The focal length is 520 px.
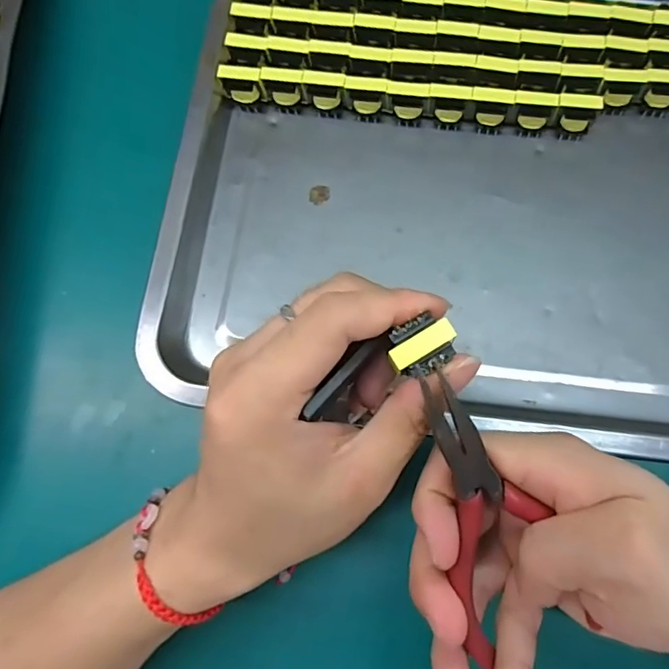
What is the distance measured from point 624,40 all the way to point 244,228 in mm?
246

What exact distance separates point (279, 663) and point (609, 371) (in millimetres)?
224

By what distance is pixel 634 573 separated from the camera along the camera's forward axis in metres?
0.146

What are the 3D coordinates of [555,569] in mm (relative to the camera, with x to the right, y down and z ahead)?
(74, 78, 163)

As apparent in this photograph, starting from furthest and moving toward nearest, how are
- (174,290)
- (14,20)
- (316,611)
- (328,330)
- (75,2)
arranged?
(75,2) > (14,20) > (174,290) > (316,611) > (328,330)

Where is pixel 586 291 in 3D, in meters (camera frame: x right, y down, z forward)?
(0.142, -0.024, 0.272)

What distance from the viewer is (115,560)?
216 mm

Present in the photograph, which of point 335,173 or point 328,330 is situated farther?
point 335,173

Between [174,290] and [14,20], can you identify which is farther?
[14,20]

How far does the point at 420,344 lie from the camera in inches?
7.14

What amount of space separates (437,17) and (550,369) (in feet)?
0.719

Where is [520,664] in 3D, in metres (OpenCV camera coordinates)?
(0.069, 0.121, 0.182)

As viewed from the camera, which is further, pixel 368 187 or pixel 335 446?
pixel 368 187

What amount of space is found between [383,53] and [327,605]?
0.994ft

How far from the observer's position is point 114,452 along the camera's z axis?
30.1 centimetres

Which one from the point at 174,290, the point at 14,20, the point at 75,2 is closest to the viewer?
the point at 174,290

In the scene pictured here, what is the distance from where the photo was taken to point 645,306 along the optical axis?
0.265 metres

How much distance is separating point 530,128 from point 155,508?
0.278 meters

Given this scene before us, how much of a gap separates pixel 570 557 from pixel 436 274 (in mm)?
171

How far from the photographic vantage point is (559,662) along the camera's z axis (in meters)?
0.233

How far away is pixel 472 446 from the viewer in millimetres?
178

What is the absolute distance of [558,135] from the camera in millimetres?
294

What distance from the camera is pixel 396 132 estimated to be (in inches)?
12.29
